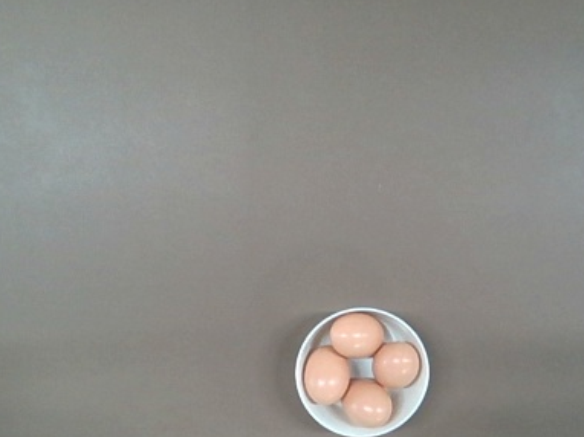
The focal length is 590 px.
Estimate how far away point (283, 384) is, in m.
0.581
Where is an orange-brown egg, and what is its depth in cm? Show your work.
Pixel: (366, 401)
Opposite edges: (343, 403), (392, 403)
Size in pixels = 392 − 343 = 49 px
Actual size ≈ 4.5 cm
Distance = focal length × actual size ÷ size in pixels = 590 × 4.5 ÷ 49 = 54.2 cm
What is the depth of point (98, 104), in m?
0.539
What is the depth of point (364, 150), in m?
0.546
